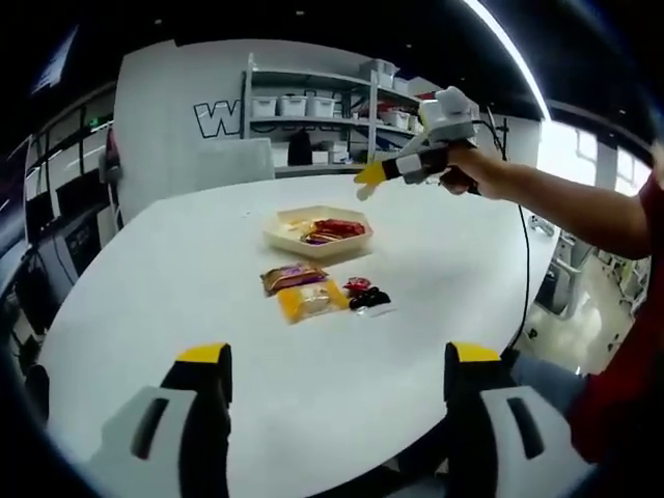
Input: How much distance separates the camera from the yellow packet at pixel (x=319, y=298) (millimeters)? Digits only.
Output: 247
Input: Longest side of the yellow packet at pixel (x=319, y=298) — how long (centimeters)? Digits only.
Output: 7.5
